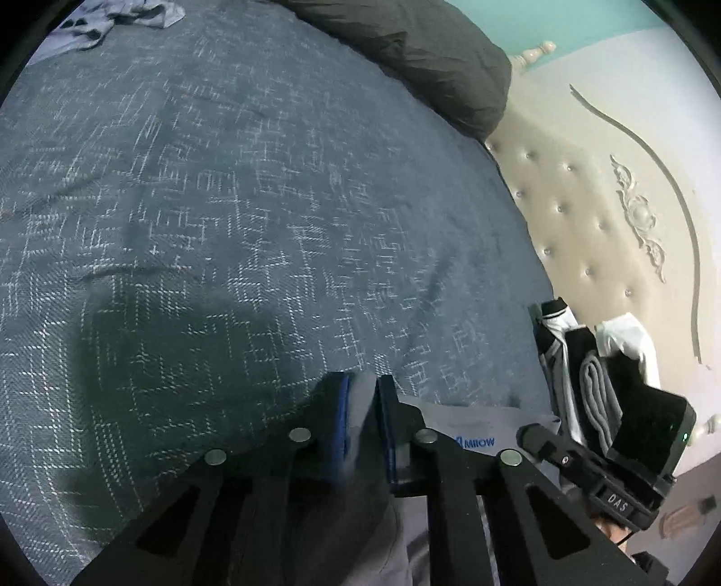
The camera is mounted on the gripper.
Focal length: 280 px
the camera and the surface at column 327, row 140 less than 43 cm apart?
yes
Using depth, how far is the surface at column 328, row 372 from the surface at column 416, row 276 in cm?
11
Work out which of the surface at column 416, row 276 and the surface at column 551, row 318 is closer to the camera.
surface at column 416, row 276
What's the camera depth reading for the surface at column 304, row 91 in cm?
18
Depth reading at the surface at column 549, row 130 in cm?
56
